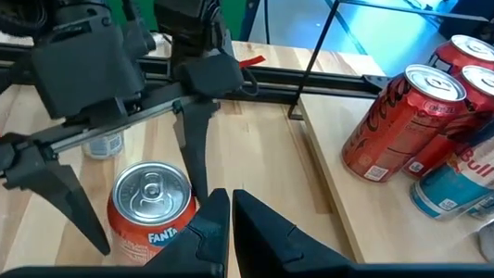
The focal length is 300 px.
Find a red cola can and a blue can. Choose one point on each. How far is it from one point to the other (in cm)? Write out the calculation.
Red cola can: at (418, 104), depth: about 26.4 cm
Blue can: at (470, 177), depth: about 27.6 cm
Offset in the image plane: about 8.7 cm
Depth offset = 27.6 - 26.4 = 1.2 cm
Straight-line distance = sqrt(offset in the image plane^2 + depth offset^2) = sqrt(8.7^2 + 1.2^2) = 8.8 cm
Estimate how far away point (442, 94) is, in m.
0.263
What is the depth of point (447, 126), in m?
0.302
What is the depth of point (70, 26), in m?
0.180
